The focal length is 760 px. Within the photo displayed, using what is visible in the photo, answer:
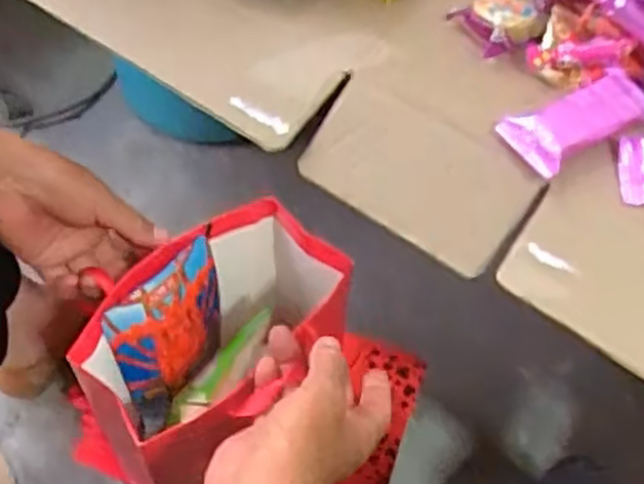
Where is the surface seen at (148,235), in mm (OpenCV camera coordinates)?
(-122, -4, 525)

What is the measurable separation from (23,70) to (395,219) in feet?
2.655

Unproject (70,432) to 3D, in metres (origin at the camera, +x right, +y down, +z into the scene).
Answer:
(-0.283, 0.213, 0.832)

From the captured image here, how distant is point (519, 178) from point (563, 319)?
9.2 centimetres

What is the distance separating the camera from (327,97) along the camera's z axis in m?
0.504

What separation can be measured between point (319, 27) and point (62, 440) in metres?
0.553

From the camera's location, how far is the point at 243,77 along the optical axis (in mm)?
497

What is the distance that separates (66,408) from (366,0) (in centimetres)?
56.1

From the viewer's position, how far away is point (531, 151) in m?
0.463

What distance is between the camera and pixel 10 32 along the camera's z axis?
1044 millimetres

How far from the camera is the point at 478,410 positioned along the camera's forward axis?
83.3cm

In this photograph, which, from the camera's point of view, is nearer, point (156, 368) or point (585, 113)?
point (585, 113)

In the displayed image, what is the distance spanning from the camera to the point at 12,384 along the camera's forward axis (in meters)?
0.826

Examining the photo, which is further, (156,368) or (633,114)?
(156,368)

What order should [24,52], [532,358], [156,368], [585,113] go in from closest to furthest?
[585,113]
[156,368]
[532,358]
[24,52]

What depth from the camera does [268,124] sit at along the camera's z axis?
0.497m

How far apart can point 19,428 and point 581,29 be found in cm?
68.4

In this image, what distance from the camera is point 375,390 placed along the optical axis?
489 mm

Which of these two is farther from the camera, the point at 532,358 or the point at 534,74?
the point at 532,358

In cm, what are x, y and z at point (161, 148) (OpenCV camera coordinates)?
(-23.2, -13.4, 108.5)

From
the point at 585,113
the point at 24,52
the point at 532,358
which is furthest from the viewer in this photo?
the point at 24,52

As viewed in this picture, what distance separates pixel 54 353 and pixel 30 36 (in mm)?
496

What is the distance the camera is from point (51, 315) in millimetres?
719
